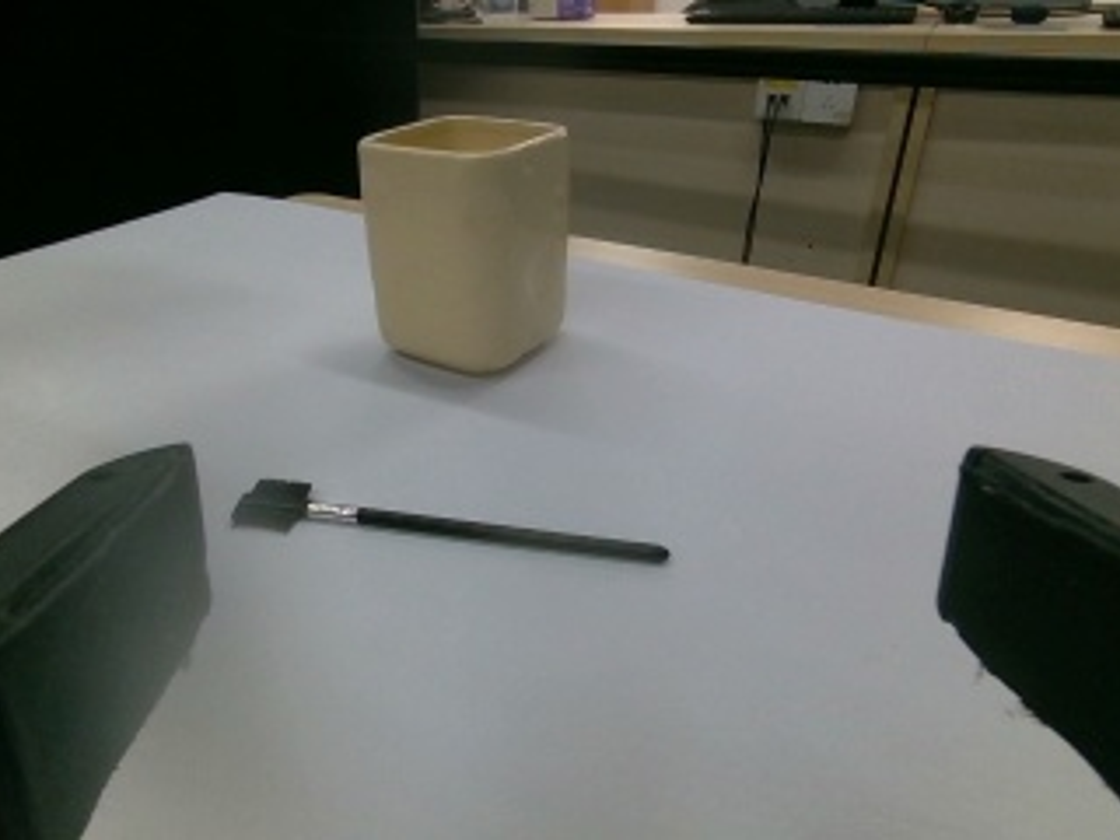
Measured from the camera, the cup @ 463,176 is 0.329 m away.
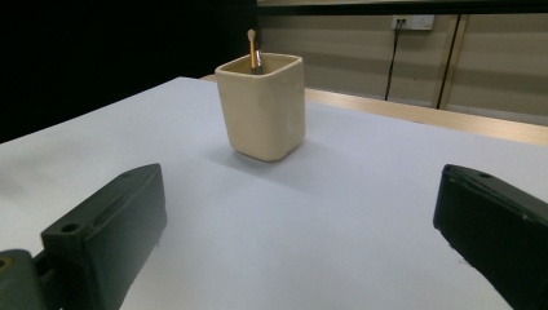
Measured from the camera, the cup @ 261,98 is 0.293 m away.
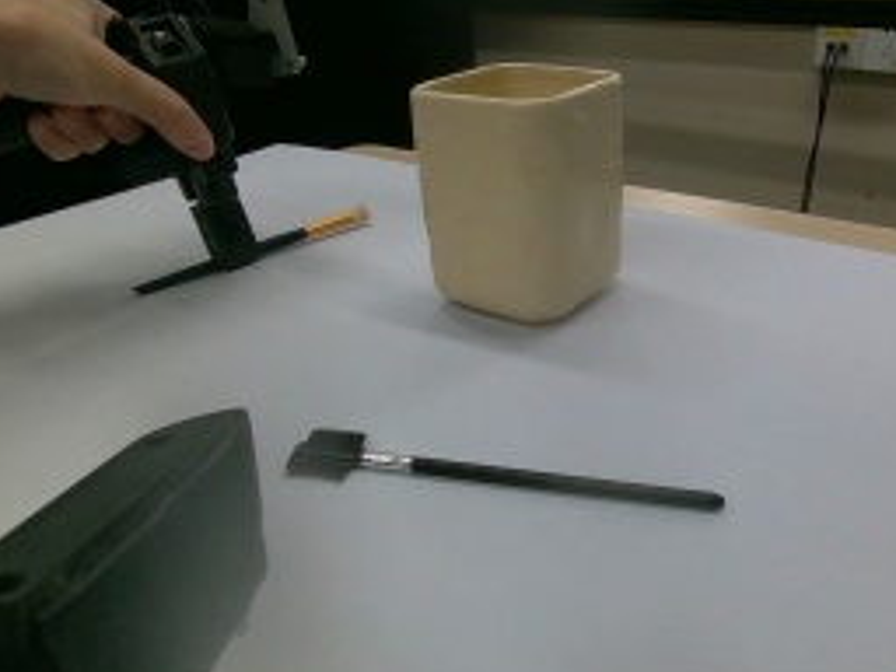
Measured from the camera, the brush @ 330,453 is 0.294 m away.
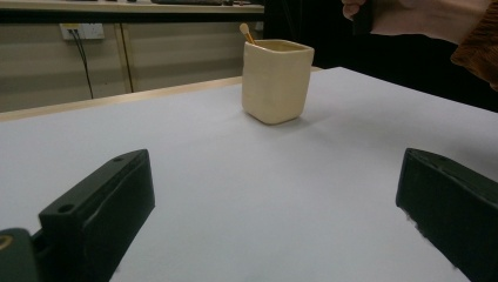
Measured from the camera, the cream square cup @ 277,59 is 0.333 m away.
